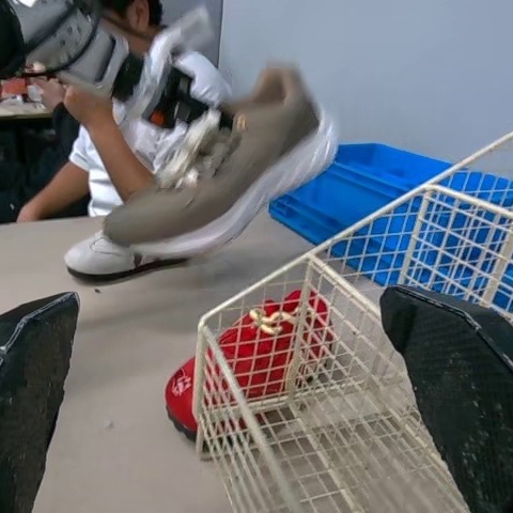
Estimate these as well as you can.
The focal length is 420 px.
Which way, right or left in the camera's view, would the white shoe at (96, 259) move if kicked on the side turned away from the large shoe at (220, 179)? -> right
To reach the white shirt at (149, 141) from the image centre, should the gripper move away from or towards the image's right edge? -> away from
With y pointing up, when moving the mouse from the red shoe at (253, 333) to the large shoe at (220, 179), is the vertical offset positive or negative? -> positive
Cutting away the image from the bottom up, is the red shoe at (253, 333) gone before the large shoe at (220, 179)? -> yes
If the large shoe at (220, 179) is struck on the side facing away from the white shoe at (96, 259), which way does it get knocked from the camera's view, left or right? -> left
